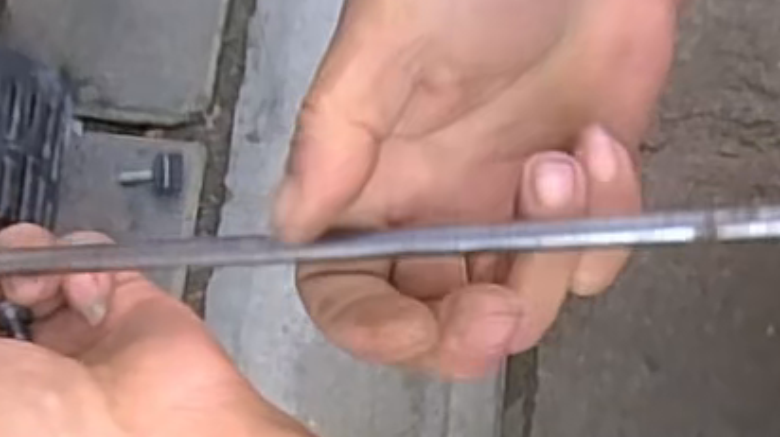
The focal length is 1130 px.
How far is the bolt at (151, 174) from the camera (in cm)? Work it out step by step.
Endpoints: (117, 174), (184, 174)
Physical size: about 3.2 cm
Size in pixels = 184 - 117 = 67 px
Distance = focal length * physical size / size in pixels = 1130 * 3.2 / 67 = 54.0 cm
